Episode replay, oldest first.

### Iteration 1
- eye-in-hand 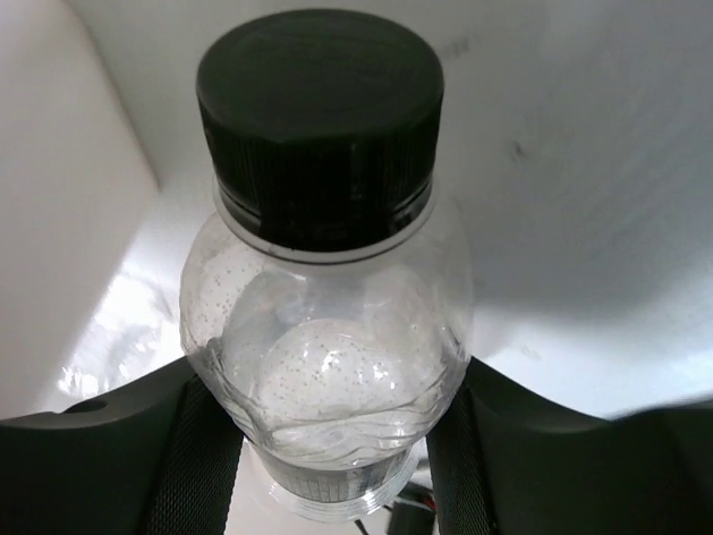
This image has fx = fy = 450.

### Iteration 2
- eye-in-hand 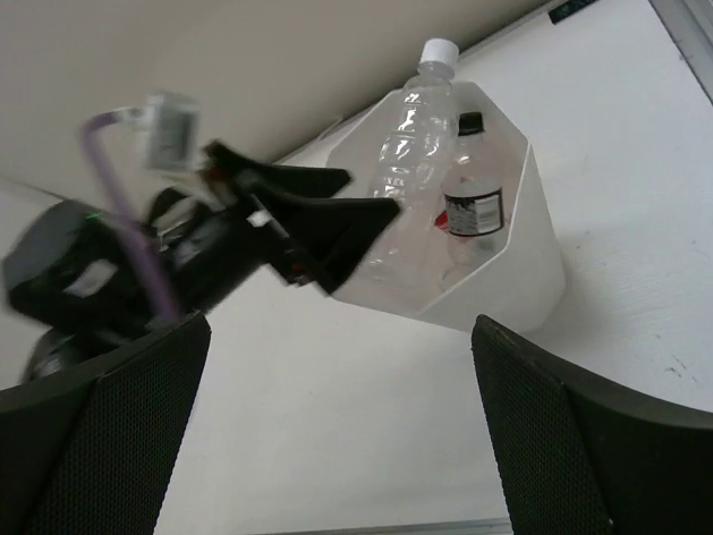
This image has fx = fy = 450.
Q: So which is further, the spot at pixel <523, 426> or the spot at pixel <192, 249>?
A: spot at pixel <192, 249>
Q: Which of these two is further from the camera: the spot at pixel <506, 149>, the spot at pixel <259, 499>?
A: spot at pixel <259, 499>
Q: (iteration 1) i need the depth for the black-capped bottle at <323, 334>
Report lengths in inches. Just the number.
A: 3.0
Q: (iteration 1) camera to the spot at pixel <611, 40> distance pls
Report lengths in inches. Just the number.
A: 2.7
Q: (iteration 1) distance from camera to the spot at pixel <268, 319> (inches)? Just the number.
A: 3.1
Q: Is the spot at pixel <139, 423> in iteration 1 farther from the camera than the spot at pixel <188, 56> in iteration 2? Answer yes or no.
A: no
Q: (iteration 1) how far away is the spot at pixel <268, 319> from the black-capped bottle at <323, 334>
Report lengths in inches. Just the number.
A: 0.4
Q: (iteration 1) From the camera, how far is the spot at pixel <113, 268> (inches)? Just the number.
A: 5.1
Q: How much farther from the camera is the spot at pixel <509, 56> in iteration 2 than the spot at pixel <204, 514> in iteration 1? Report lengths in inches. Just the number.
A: 24.0
